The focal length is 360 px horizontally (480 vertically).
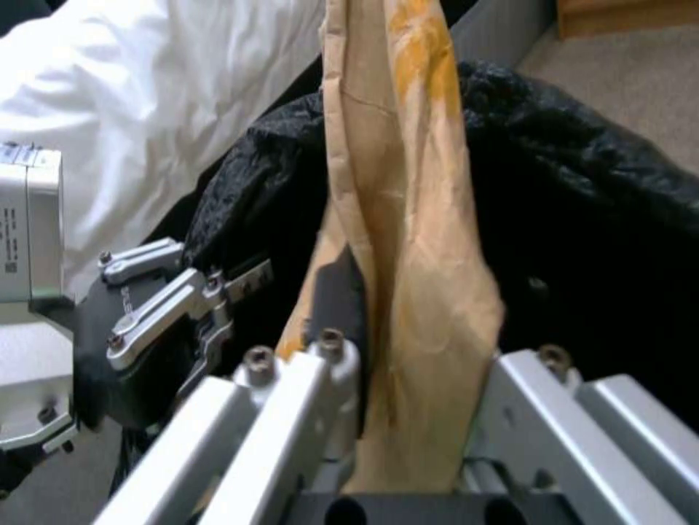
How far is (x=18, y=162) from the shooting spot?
147 millimetres

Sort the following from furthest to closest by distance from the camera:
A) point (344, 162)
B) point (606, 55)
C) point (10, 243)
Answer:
1. point (606, 55)
2. point (10, 243)
3. point (344, 162)

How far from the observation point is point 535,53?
3.367ft

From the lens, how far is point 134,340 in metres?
0.156

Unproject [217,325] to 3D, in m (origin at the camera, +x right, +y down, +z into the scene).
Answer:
(-0.071, 0.024, 0.188)

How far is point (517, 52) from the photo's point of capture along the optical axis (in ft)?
3.316

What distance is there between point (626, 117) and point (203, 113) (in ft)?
2.643

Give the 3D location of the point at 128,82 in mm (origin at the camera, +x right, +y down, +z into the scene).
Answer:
(-310, -191, 493)

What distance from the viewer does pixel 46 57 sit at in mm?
455

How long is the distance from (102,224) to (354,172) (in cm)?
56.1

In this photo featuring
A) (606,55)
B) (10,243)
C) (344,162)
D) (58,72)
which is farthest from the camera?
(606,55)

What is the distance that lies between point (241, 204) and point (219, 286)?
34 mm

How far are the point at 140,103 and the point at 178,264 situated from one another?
408mm

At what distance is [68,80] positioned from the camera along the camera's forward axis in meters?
0.465

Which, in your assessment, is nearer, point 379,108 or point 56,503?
point 379,108

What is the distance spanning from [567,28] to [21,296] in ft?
4.065

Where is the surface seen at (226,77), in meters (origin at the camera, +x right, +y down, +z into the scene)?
(-0.199, -0.226, 0.570)

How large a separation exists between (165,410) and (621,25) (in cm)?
118.0

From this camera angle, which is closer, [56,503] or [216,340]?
[216,340]

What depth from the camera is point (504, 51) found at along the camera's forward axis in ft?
3.213

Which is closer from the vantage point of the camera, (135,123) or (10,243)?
(10,243)

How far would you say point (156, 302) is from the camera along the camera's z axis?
0.169 m

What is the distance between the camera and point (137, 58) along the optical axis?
1.627 ft
